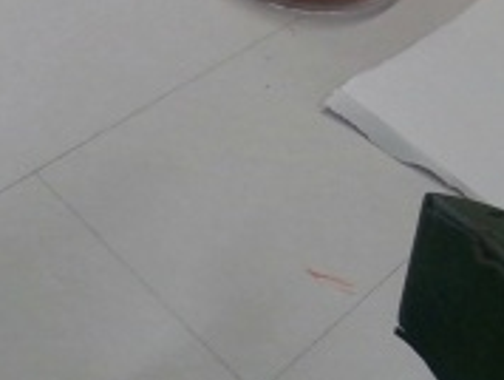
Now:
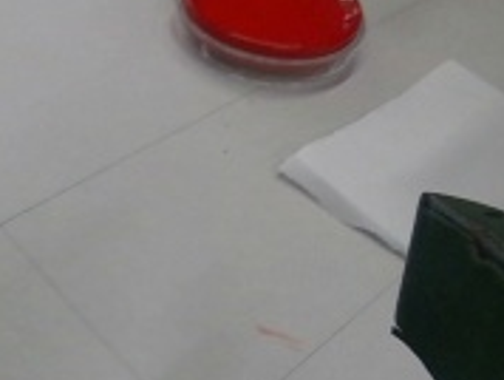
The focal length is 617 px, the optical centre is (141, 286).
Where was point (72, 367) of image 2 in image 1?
[117, 315]
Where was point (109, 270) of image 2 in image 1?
[150, 215]
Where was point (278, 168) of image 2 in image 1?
[324, 103]
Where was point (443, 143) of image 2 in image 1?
[501, 69]
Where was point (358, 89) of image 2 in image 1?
[407, 14]
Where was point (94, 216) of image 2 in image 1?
[133, 159]
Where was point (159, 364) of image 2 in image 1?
[207, 310]
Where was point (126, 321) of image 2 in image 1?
[170, 267]
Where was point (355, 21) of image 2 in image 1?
out of view
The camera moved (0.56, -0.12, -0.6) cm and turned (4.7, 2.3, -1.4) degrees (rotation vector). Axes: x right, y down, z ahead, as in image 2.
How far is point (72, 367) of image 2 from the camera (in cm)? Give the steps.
Match in image 1: (117, 315)
Lens distortion: small
Corrected for the turn = (117, 315) rotated by (-4.7, -2.3, 1.4) degrees = (91, 365)
Parallax in x = 91 − 72 = 19 px
Pixels from centre = 91 − 141 = -50 px
Depth = (focal length × move right − pixels from centre × move ahead) / parallax = (617 × 0.56 − (-50) × (-0.6)) / 19 = (345.52 − 30) / 19 = 315.52 / 19 = 16.6 cm
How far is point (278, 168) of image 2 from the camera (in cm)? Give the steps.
Match in image 1: (324, 103)
Lens distortion: small
Corrected for the turn = (324, 103) rotated by (-4.7, -2.3, 1.4) degrees = (298, 163)
Parallax in x = 298 − 278 = 20 px
Pixels from centre = 298 − 141 = 157 px
Depth = (focal length × move right − pixels from centre × move ahead) / parallax = (617 × 0.56 − 157 × (-0.6)) / 20 = (345.52 − (-94.2)) / 20 = 439.72 / 20 = 22.0 cm
